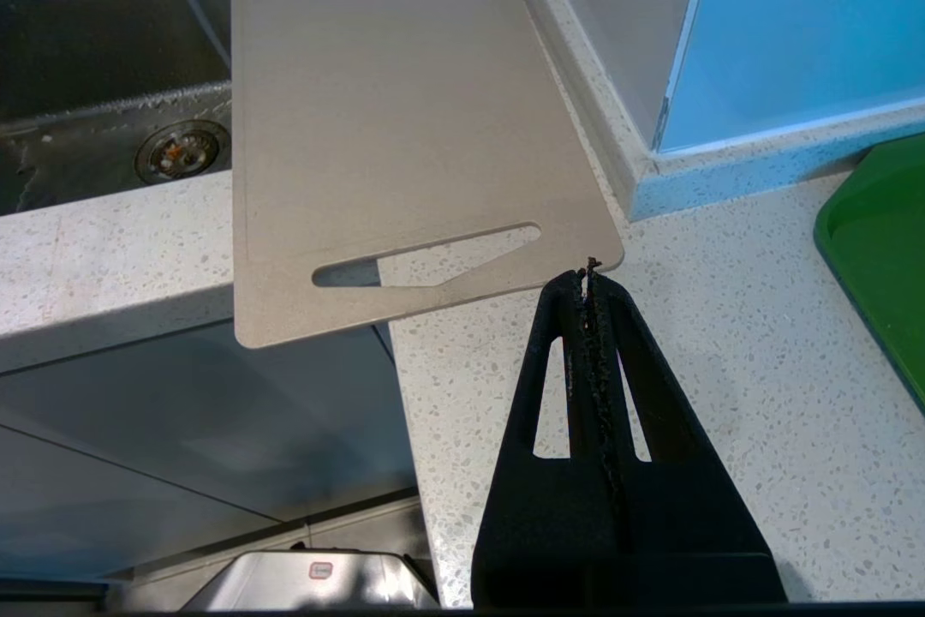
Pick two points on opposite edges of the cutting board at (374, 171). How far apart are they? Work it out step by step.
Real size ≈ 25.5 cm
Endpoints: (233, 173), (591, 169)
Size in the image = √((591 − 233)² + (173 − 169)²) = 358 px
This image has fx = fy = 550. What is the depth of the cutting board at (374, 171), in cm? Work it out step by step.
Distance = focal length × real size ÷ size in the image = 550 × 25.5 ÷ 358 = 39.2 cm
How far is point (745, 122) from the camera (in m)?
0.343
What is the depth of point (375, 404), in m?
0.619
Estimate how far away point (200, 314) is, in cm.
37.5
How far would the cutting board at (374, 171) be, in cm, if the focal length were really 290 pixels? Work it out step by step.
Distance = focal length × real size ÷ size in the image = 290 × 25.5 ÷ 358 = 20.7 cm
